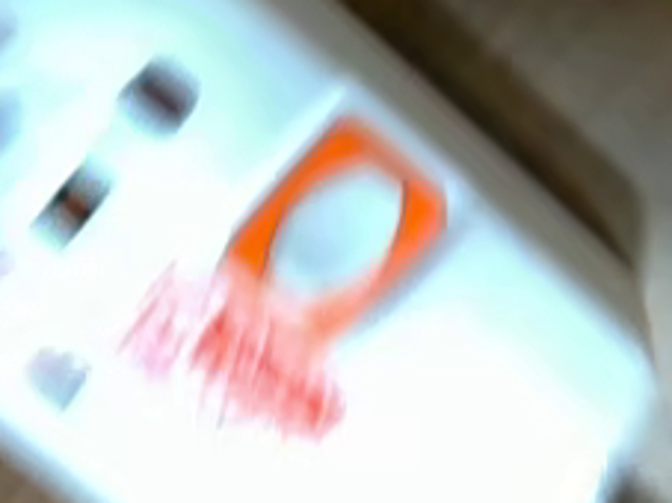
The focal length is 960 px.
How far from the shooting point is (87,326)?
0.359ft

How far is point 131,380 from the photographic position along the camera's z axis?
11.1 cm

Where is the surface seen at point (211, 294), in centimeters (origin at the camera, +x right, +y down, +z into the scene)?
(-1.4, 0.5, 10.5)

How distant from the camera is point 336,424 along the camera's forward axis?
0.356ft

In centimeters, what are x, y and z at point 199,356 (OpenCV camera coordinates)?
(-1.5, 1.2, 10.8)

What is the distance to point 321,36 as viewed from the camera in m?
0.101

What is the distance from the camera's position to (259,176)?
100 mm

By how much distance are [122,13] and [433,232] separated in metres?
0.039

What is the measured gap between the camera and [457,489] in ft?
0.361

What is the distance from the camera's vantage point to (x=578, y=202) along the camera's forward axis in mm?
119

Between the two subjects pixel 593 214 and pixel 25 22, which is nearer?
pixel 25 22

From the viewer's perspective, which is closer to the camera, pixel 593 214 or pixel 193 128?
pixel 193 128

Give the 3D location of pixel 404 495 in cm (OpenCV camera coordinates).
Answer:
(0.8, 2.8, 11.1)

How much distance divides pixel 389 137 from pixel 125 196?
1.13 inches

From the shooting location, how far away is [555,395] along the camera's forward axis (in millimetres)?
106

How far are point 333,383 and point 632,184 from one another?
0.143ft

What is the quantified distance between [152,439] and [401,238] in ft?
0.129

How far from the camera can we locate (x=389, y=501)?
0.366 ft

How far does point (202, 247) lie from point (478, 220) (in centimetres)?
3.0

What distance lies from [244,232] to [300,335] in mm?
13
